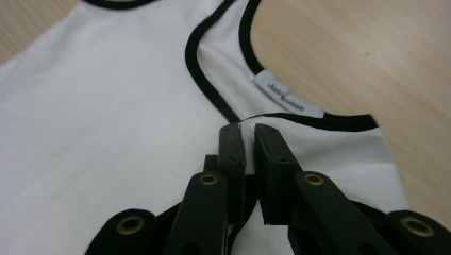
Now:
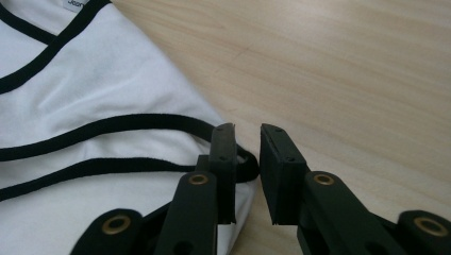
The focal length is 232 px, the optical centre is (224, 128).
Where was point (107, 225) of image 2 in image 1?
on the gripper
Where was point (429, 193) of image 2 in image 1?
out of view
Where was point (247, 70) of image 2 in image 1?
out of view
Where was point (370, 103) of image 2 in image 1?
out of view
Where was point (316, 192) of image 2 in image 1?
on the gripper
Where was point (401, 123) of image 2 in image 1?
out of view
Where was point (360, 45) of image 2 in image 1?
out of view
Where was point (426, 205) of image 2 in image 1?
out of view
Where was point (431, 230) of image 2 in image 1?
on the gripper
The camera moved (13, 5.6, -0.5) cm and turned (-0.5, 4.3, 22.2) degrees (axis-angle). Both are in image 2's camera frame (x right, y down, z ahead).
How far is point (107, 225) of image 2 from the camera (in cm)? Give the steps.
Match in image 1: it moves with the camera, so can't triangulate
Depth by eye ≈ 5.6 cm
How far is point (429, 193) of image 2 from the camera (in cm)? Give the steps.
Match in image 1: out of view, so can't triangulate
Depth by eye ≈ 11.6 cm
